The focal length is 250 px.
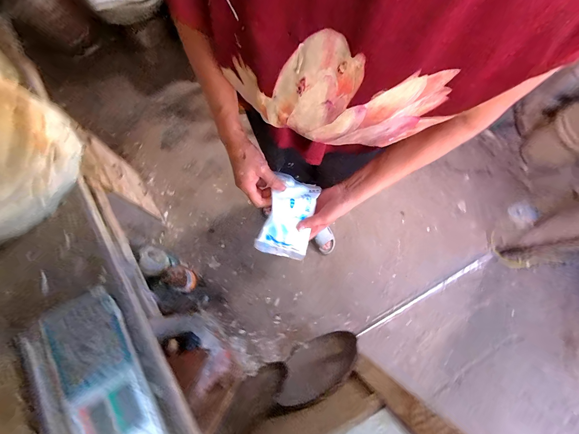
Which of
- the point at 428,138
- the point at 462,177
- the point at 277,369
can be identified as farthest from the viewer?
the point at 462,177

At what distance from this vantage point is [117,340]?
0.47 meters

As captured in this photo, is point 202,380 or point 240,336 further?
point 240,336

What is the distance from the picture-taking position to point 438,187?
57.66 inches

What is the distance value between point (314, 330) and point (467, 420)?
0.76m

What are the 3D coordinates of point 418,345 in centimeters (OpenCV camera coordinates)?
(64.2, 64.0, 123.3)

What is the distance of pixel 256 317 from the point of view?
1.22 metres

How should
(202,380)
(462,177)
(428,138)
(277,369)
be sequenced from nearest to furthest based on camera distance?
1. (428,138)
2. (202,380)
3. (277,369)
4. (462,177)

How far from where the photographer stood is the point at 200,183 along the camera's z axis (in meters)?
1.48

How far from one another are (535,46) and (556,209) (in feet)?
5.75

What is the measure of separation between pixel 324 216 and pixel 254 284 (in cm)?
87.1

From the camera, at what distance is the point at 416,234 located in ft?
4.55

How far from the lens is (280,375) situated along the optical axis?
3.360 feet

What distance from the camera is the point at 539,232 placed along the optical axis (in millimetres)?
1274

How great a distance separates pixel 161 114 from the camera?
174.3 centimetres

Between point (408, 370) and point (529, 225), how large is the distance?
106.5 centimetres

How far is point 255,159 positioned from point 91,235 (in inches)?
19.02

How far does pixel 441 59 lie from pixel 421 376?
1378 mm

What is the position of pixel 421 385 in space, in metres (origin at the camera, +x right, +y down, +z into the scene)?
(0.609, 0.782, 1.141)

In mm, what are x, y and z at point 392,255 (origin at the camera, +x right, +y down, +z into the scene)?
(560, 210, 1347)

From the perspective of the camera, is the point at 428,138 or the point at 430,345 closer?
the point at 428,138

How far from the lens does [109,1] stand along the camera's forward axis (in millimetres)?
1484

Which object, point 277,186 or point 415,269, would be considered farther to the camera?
point 415,269
